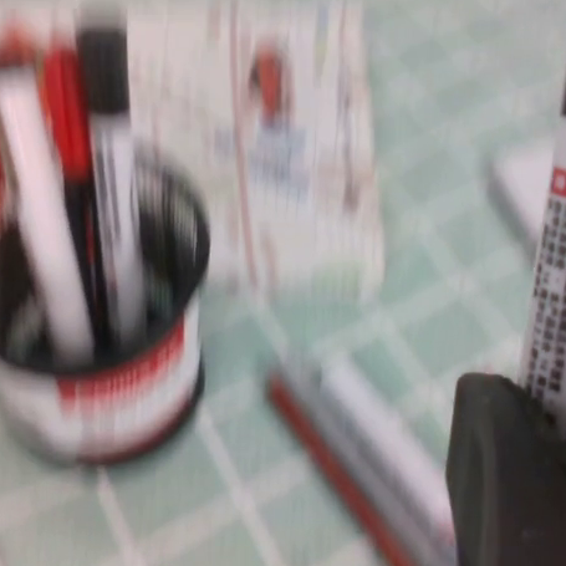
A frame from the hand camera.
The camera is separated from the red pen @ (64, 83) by 25 centimeters.
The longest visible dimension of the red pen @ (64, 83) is 11 centimeters.
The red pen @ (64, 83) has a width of 1 centimeter.
